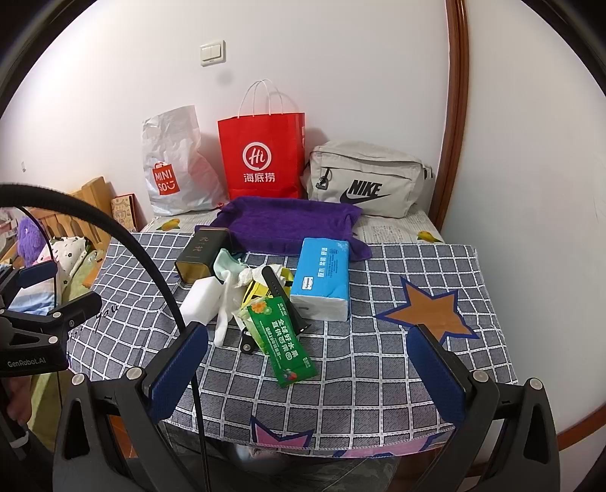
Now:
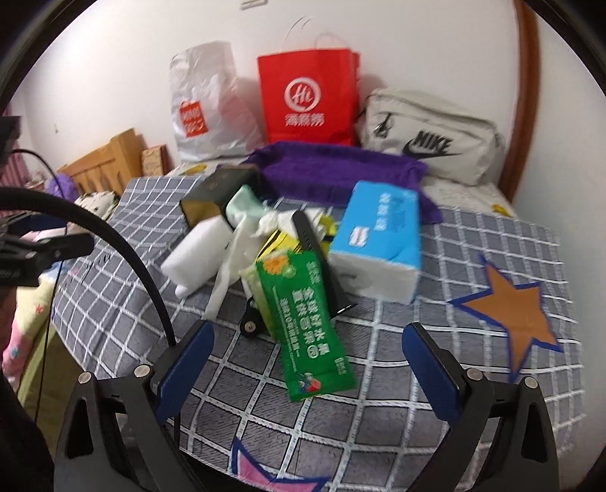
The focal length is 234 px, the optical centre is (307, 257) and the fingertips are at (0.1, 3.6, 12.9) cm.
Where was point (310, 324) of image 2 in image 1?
[284, 340]
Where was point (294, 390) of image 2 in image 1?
[281, 380]
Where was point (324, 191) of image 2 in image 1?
[280, 246]
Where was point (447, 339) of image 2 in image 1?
[373, 339]
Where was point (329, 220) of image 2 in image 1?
[287, 270]
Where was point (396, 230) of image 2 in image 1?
[331, 275]
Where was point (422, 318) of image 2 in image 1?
[354, 328]
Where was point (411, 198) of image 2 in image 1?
[343, 247]
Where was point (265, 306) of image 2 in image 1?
[256, 333]
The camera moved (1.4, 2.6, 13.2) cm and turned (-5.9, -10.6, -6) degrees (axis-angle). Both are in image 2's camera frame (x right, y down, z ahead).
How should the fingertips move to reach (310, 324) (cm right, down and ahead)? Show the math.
Match in image 1: (284, 340)
Lens distortion: too large to triangulate
Depth by eye ~ 18.5 cm
Right of the camera ~ 0.2 cm
Down from the camera ~ 5.5 cm
Offset = (right, down, depth) - fingertips = (0.2, 5.5, 18.5) - (0.1, 3.6, 12.9) = (0.1, 1.9, 5.6) cm
Would the fingertips close on that exact spot? no
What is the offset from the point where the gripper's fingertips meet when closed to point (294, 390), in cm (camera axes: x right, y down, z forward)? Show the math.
Match in image 1: (281, 380)
Lens distortion: too large to triangulate
Depth by eye ~ 16.3 cm
Right of the camera ~ -1.1 cm
Down from the camera ~ 10.5 cm
Offset = (right, down, depth) - fingertips = (-1.1, 10.5, 16.3) - (0.1, 3.6, 12.9) = (-1.2, 6.9, 3.4) cm
Would the fingertips close on that exact spot? no
